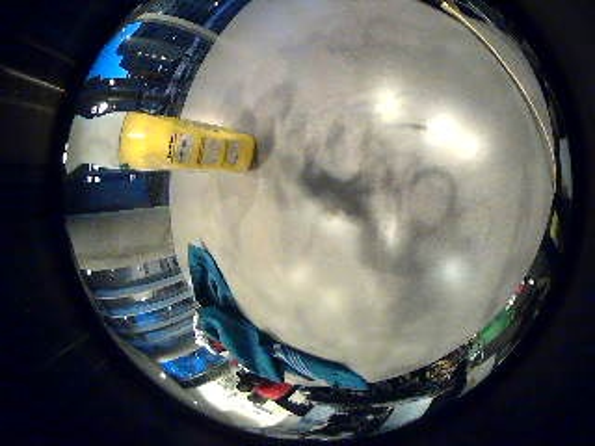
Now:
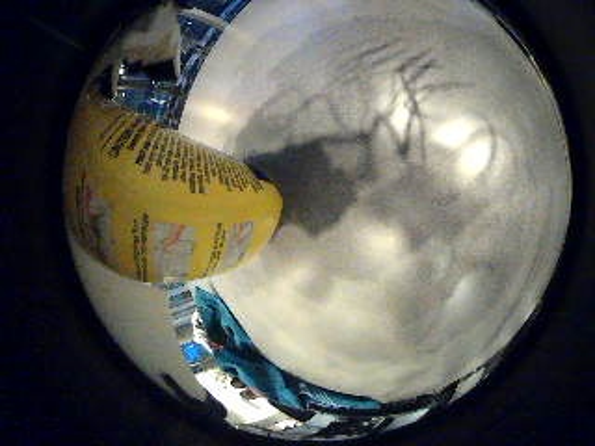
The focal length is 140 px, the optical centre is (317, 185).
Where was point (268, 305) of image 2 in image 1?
[237, 221]
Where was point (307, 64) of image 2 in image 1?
[257, 78]
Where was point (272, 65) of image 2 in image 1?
[242, 80]
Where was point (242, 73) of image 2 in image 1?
[227, 84]
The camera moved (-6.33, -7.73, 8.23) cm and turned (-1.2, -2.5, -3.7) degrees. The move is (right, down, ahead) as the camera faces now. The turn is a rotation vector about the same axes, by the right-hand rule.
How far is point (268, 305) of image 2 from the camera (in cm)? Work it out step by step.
In image 1: (237, 221)
Lens distortion: too large to triangulate
Depth ≈ 10.6 cm
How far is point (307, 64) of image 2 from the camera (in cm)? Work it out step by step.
In image 1: (257, 78)
Lens distortion: too large to triangulate
Depth ≈ 8.1 cm
